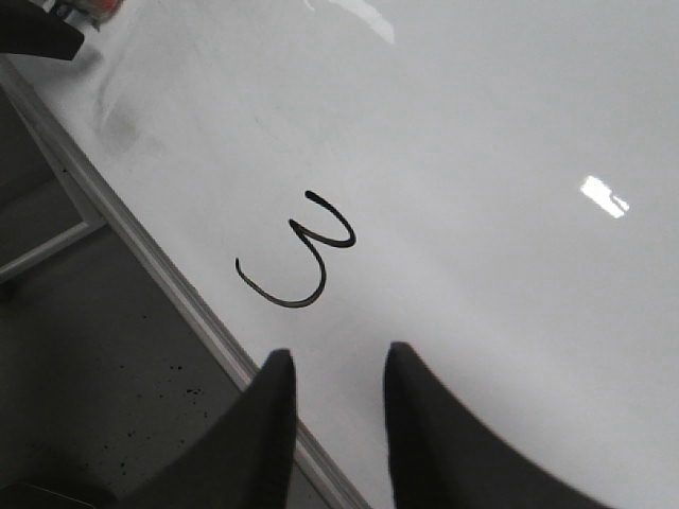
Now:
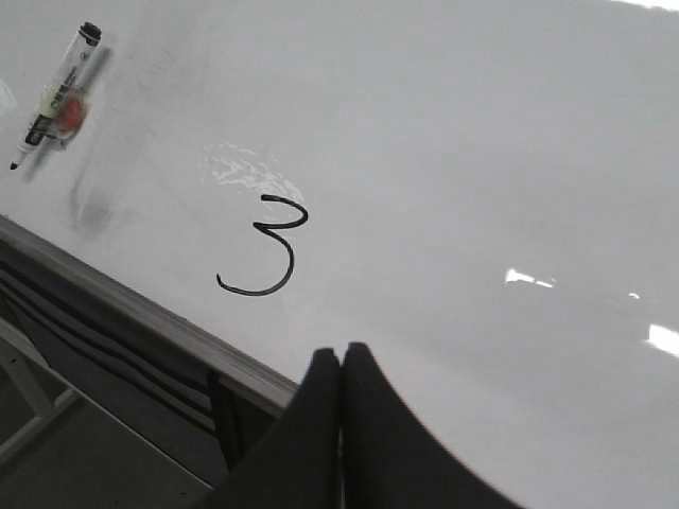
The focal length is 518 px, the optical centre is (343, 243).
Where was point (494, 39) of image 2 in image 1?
out of view
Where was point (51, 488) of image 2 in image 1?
[88, 288]
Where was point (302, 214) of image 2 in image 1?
[349, 236]
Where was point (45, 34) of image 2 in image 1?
out of view
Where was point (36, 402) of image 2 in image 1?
[84, 210]
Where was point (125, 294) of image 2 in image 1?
[138, 233]
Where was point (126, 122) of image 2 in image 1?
[170, 25]
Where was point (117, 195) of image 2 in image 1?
[146, 115]
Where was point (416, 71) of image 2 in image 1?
[562, 115]
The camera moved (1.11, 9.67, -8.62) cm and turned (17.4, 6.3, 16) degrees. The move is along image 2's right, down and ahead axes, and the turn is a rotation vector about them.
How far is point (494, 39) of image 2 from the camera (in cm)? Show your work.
In image 1: out of view, so can't triangulate
Estimated depth ≈ 28.6 cm
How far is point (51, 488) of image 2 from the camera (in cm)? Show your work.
In image 1: (88, 288)
Lens distortion: small
Corrected for the turn = (88, 288) rotated by (-17.4, -6.3, -16) degrees = (32, 556)
Shift in y = 556 − 488 = 68 px
Pixels from centre = 556 − 243 = 313 px
Depth = (focal length × move down − pixels from centre × move ahead) / shift = (518 × 9.67 − 313 × (-8.62)) / 68 = (5009.06 − (-2698.06)) / 68 = 7707.12 / 68 = 113.3 cm
